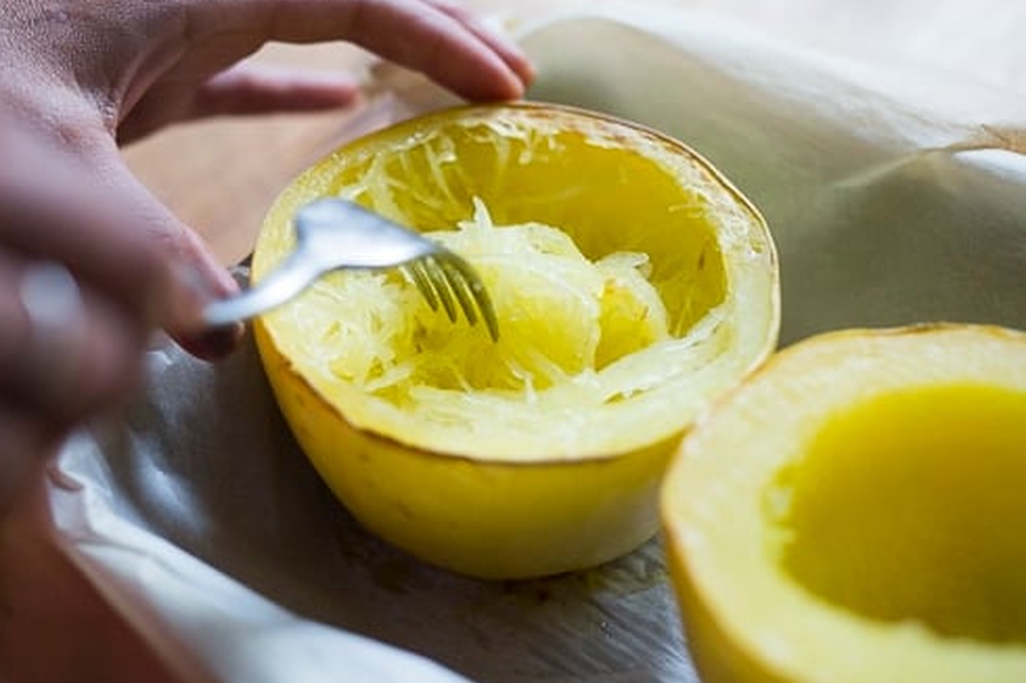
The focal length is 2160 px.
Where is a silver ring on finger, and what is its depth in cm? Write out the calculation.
Location: (51, 329)
Edges: (51, 262), (51, 403)
Size in the image = 403 - 262 = 141 px
Actual size ≈ 2.7 cm
Depth = focal length × actual size / size in the image = 2160 × 2.7 / 141 = 41.4 cm
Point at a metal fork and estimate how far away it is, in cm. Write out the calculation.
Location: (361, 250)
Edges: (210, 302), (476, 273)
Size in the image = √((476 - 210)² + (302 - 273)²) = 268 px
Actual size ≈ 6.6 cm
Depth = focal length × actual size / size in the image = 2160 × 6.6 / 268 = 53.2 cm
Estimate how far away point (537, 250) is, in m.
0.579
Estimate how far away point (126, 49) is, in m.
0.610
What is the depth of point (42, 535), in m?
0.539
